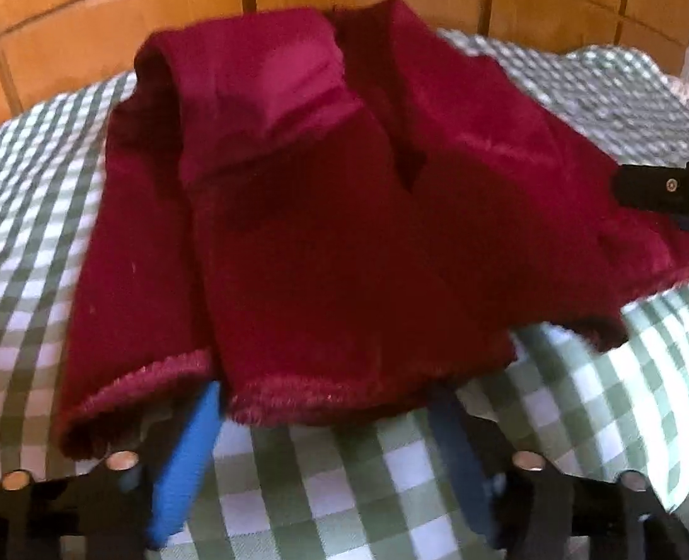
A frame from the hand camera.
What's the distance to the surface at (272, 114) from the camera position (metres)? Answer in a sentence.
The distance between the lens and the surface at (272, 114) is 0.217 metres.
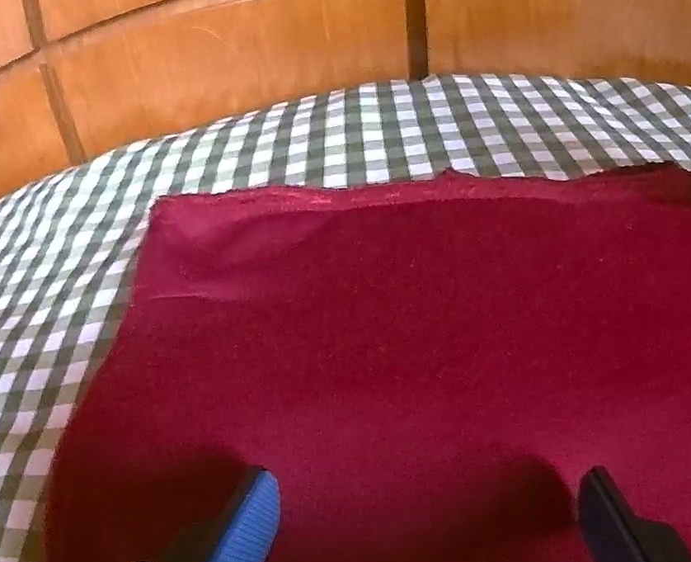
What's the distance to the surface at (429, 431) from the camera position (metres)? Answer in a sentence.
The distance between the lens and the surface at (429, 431) is 0.144 metres.
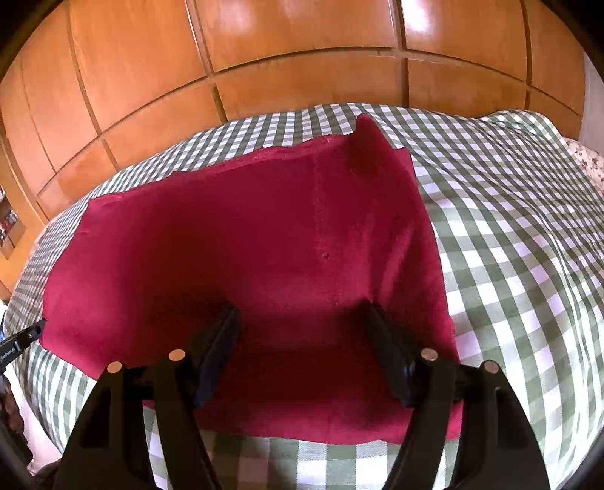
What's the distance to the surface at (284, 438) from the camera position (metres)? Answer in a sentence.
The distance between the lens and the surface at (284, 438) is 0.089 metres.
